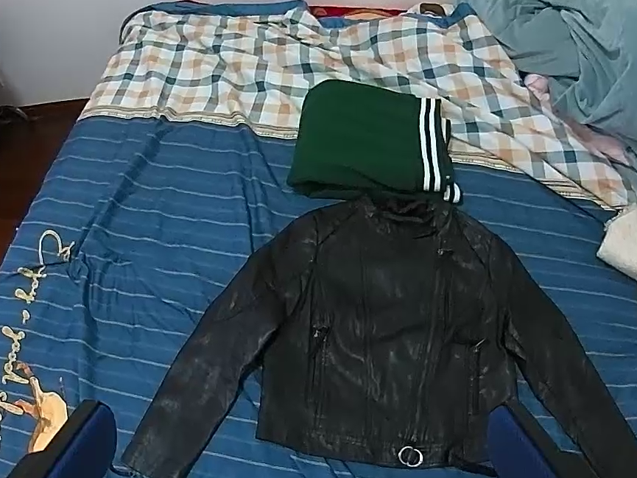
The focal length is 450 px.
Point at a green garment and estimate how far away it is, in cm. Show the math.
Location: (363, 137)
Edges: (297, 137), (447, 142)
Span in pixels = √((447 − 297)² + (142 − 137)²) = 150 px
Actual span ≈ 30.0 cm
Depth = focal length × actual span / span in pixels = 450 × 30.0 / 150 = 90.0 cm
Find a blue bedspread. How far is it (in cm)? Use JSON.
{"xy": [158, 207], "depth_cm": 87.3}
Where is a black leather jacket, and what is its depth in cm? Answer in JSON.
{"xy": [388, 314], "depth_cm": 72.6}
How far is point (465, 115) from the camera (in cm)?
93.4
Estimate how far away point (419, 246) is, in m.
0.797
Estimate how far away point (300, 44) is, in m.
1.110
